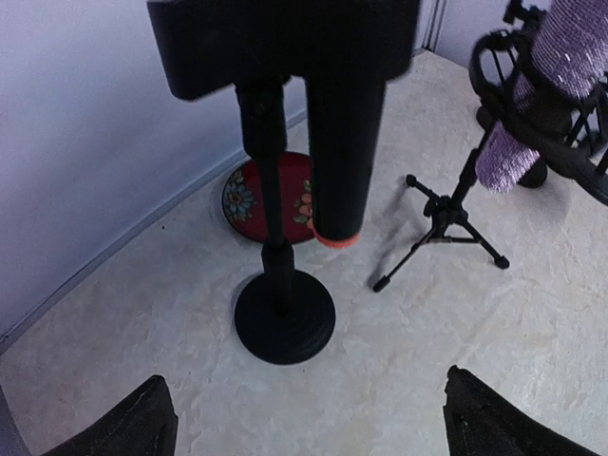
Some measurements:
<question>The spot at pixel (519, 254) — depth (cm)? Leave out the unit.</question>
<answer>40.8</answer>
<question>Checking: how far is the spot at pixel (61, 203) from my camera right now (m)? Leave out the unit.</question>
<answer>0.328</answer>
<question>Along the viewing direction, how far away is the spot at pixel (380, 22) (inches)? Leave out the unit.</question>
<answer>3.8</answer>
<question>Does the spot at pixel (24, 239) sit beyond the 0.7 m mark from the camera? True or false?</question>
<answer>false</answer>
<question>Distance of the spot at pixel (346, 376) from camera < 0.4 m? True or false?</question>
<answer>true</answer>
